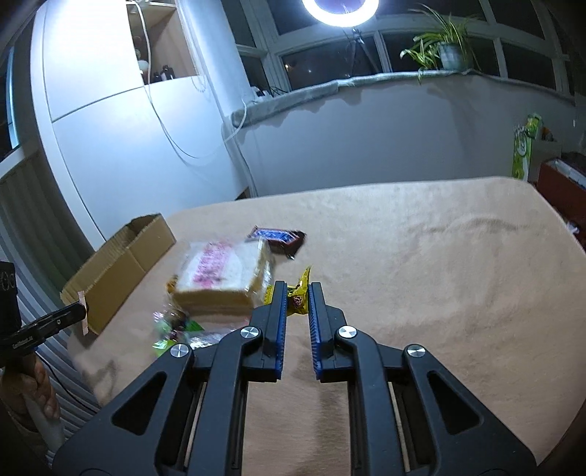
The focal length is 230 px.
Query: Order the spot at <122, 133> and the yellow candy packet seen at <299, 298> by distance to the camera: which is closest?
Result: the yellow candy packet seen at <299, 298>
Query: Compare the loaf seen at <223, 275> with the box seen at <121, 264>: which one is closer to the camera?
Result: the loaf
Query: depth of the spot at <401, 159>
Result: 0.674 m
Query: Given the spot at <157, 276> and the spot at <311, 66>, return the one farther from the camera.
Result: the spot at <311, 66>
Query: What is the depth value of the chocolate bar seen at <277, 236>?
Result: 0.281 m
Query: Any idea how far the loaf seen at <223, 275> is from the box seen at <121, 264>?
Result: 0.214 m
